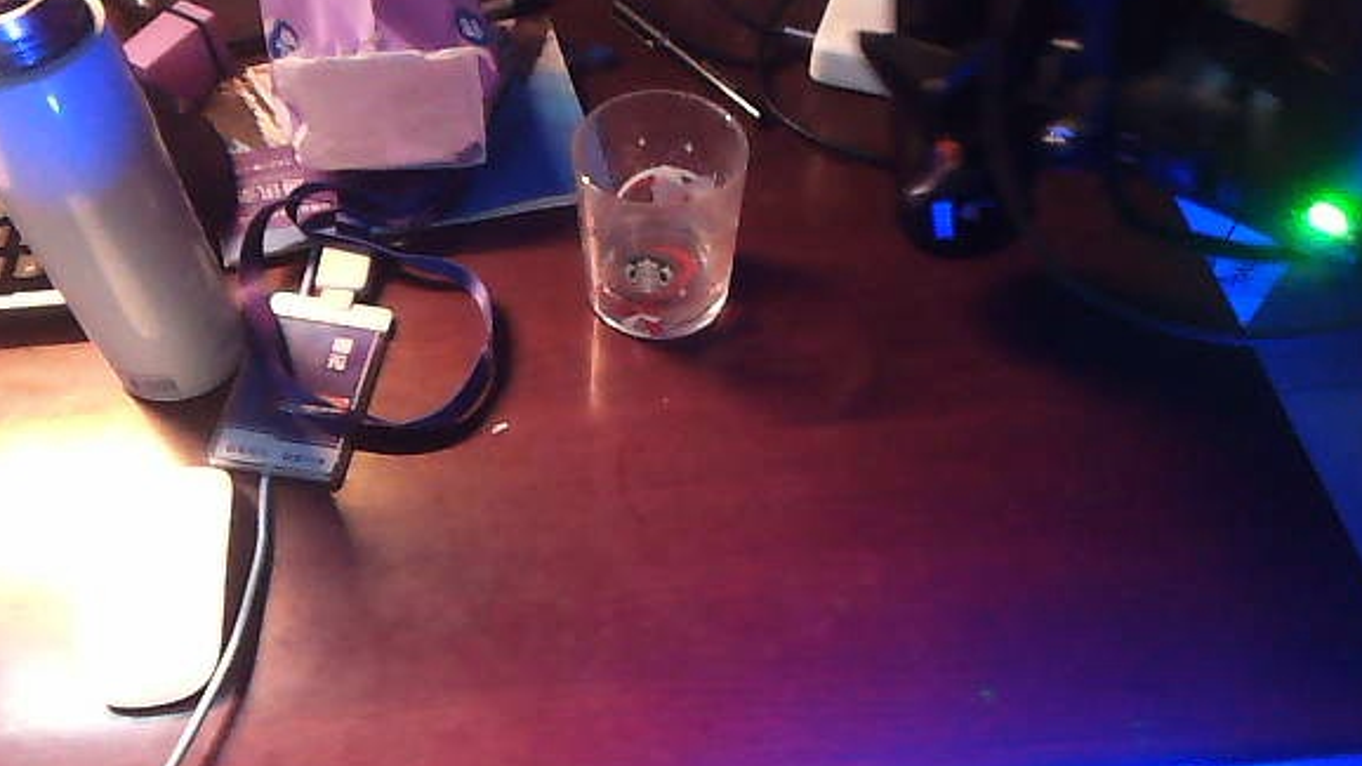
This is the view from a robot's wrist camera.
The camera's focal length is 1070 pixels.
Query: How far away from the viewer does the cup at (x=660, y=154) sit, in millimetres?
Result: 512 mm.
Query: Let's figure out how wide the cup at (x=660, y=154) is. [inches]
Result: 2.8 in.
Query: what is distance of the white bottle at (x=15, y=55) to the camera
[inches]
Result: 14.2 in.
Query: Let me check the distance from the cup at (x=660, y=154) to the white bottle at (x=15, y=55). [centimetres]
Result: 26.6 cm.
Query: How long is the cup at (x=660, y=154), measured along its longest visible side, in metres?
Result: 0.114 m.
